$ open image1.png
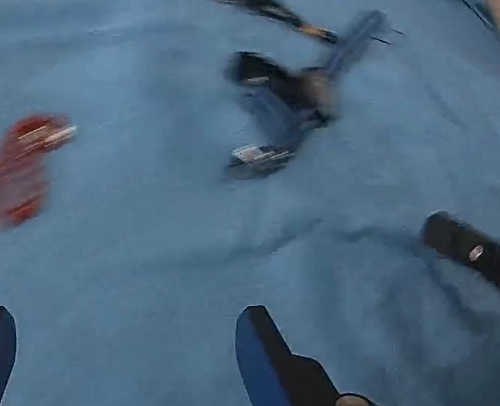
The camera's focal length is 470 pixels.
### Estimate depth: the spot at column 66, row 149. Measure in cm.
Estimated at 22.4cm.

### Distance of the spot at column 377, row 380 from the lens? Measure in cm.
21.7cm.

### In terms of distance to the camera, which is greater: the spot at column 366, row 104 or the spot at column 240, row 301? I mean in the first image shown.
The spot at column 366, row 104 is further away.

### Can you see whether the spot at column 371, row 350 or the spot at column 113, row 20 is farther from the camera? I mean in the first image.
That would be the spot at column 113, row 20.

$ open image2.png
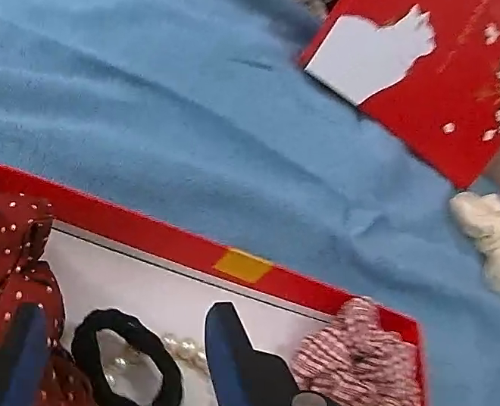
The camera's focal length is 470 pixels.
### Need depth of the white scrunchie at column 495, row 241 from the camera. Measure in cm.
40.2cm or so.

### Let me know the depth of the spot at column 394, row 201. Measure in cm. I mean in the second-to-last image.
Depth: 29.8cm.

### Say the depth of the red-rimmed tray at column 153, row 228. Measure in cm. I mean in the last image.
I'd say 20.6cm.

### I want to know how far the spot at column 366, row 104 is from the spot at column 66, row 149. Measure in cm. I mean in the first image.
Looks like 22.6cm.

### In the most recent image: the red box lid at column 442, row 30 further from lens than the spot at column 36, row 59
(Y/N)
Y

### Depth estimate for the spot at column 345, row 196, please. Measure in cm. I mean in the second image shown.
The spot at column 345, row 196 sits about 34.3cm away.

